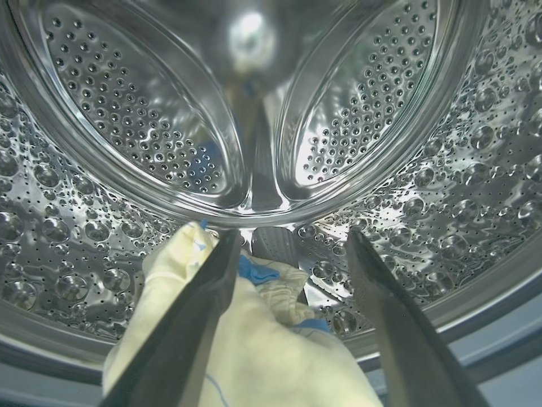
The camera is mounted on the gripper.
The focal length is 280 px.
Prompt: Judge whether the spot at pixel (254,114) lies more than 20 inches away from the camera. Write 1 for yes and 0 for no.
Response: 0

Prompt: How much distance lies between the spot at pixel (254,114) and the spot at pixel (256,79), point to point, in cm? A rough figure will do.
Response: 4 centimeters

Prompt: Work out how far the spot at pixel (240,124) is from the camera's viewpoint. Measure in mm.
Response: 361 millimeters

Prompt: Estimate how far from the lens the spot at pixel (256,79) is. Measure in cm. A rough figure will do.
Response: 34 centimeters

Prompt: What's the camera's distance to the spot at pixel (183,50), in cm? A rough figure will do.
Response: 32 centimeters

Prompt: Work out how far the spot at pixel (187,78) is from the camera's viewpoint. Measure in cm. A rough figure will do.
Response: 33 centimeters

